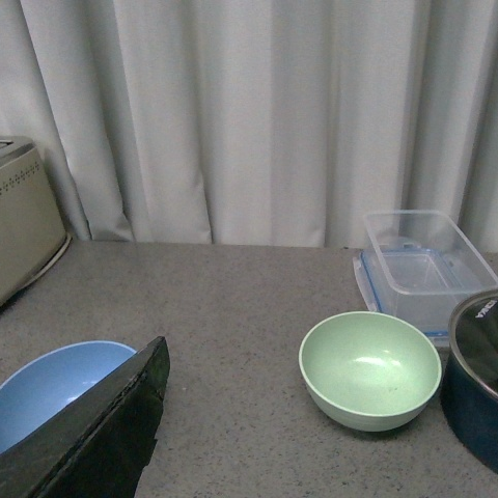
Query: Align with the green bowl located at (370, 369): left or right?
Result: right
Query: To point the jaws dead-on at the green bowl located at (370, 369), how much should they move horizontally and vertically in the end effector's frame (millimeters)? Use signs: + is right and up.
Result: [68, -256]
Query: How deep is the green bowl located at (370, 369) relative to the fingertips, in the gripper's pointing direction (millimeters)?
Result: 242
